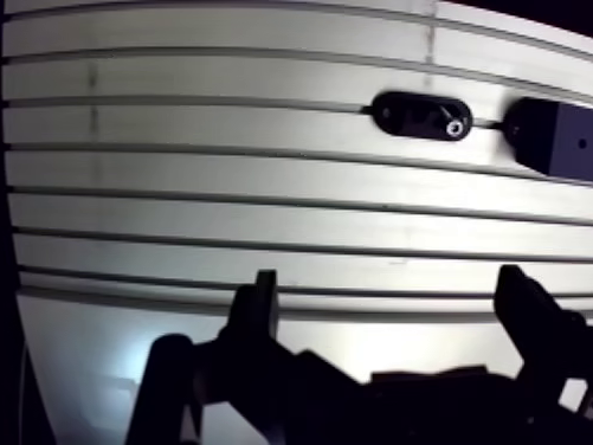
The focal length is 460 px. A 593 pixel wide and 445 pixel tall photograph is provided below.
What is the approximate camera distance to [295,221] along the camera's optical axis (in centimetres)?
47.6

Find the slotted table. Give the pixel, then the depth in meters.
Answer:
[282,201], 0.474 meters

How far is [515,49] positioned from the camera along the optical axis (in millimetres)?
422

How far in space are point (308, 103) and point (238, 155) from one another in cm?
8.8

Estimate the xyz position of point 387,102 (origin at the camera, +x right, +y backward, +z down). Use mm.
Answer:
(89, -430, -118)

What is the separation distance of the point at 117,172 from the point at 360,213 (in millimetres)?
262

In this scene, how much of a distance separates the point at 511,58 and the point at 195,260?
40.8cm

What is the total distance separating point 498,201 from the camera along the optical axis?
1.553ft

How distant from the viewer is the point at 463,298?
51.1 centimetres

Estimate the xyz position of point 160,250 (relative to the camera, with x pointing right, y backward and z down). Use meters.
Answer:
(-0.149, -0.483, 0.030)

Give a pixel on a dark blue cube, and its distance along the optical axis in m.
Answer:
(562, 140), 0.381 m

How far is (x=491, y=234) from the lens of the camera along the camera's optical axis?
1.590 feet

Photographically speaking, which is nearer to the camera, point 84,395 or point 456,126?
point 456,126

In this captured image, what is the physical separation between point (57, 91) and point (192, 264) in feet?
0.80

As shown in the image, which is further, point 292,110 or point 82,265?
point 82,265

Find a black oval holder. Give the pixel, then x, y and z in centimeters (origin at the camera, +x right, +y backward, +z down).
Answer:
(413, 114), at (11.4, -42.6, -10.6)

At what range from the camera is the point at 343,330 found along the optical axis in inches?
19.78

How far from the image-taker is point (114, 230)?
47.4 centimetres

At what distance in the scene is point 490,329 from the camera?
51.2 cm
